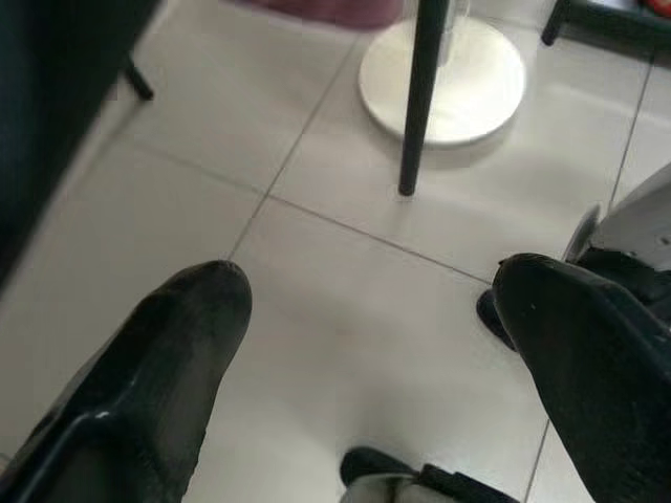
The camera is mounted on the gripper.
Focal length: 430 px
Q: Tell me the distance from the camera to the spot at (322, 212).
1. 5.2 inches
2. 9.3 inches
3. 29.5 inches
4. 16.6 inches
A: 3
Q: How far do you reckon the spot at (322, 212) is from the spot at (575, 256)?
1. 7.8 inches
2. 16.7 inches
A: 2
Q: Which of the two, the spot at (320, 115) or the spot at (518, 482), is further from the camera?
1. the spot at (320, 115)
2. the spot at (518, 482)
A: 1
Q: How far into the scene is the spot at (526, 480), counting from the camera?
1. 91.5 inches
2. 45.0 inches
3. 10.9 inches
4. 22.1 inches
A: 4
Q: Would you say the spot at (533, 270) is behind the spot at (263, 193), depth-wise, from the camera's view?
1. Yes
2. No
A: 2
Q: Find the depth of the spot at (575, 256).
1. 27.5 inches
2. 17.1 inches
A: 2
